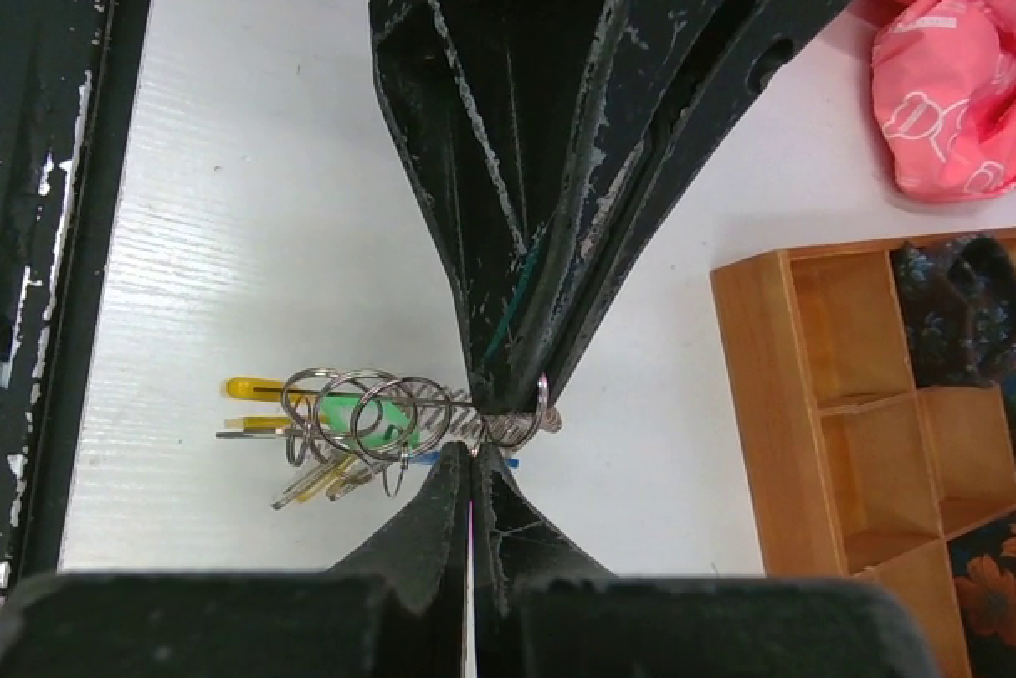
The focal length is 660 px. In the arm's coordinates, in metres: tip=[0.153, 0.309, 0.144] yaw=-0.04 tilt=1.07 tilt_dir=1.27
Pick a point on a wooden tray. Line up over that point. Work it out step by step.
Wooden tray: at (872, 469)
Spot straight below the gripper: (334, 456)
Offset right in the image ~ 0.321 m
Offset up in the image ~ -0.006 m
Image right, in the arm's axes = (cos(yaw), sin(yaw)) = (cos(-0.04), sin(-0.04)) = (0.999, -0.040)
Image up, in the arm's axes = (-sin(yaw), cos(yaw)) = (0.040, 0.999)
Move = offset right * image right + offset up * image up = 0.321 * (0.999, -0.040) + (-0.006) * (0.040, 0.999) = (0.320, -0.019) m
Target = tip + move = (0.153, 0.309) + (0.320, -0.019) = (0.473, 0.290) m
Distance to move = sqrt(0.320**2 + (-0.019)**2) = 0.321 m
Lined up to begin with (within 0.02 m)? 0.321 >= 0.02, so no
